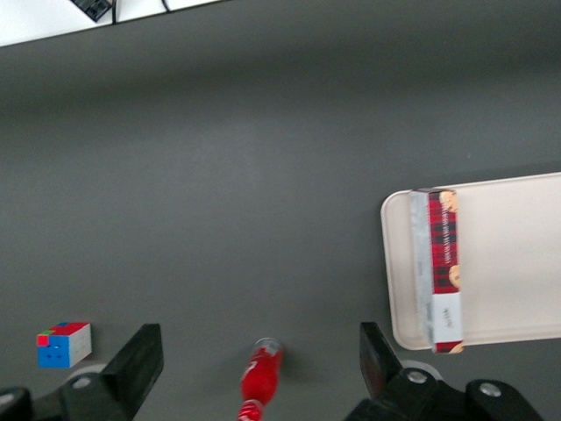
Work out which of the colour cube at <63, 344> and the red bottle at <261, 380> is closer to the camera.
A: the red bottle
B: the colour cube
A: the red bottle
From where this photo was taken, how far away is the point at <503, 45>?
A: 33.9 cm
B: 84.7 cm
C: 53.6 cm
C: 53.6 cm
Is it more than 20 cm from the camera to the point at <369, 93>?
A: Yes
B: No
A: Yes
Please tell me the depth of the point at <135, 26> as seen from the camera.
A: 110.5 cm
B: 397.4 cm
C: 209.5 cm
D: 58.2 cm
D: 58.2 cm
